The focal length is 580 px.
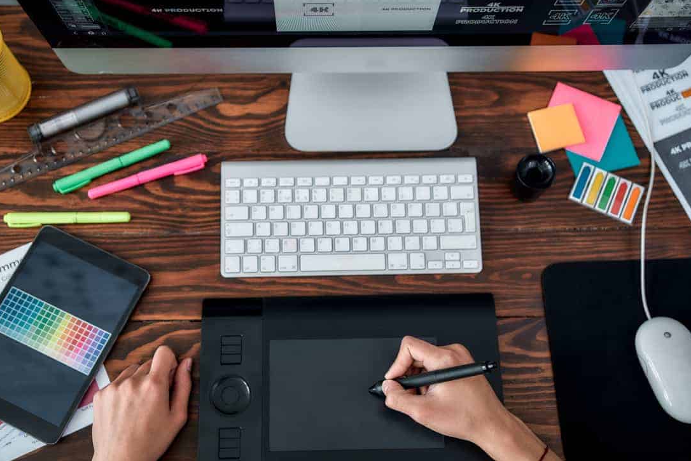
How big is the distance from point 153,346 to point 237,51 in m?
0.41

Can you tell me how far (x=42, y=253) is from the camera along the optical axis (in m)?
0.78

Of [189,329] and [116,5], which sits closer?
[116,5]

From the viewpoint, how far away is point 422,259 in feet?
2.60

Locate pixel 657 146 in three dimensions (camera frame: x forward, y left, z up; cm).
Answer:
(88, -46, 12)

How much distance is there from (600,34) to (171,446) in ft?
2.47

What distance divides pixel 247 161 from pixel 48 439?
1.48 feet

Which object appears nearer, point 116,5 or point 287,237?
point 116,5

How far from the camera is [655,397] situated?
2.55ft

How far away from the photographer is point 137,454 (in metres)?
0.70

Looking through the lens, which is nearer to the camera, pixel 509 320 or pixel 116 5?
pixel 116 5

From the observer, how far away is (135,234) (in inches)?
31.8

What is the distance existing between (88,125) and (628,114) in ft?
2.66

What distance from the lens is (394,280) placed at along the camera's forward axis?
806mm

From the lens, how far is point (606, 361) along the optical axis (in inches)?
31.2

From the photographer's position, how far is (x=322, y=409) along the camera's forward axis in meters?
0.73

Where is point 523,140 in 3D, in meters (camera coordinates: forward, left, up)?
(0.88, -0.27, 0.13)

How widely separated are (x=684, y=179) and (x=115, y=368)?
2.79 ft

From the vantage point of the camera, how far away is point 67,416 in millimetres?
725

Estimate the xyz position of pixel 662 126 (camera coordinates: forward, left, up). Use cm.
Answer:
(88, -47, 15)

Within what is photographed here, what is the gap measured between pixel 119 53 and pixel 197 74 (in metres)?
0.16
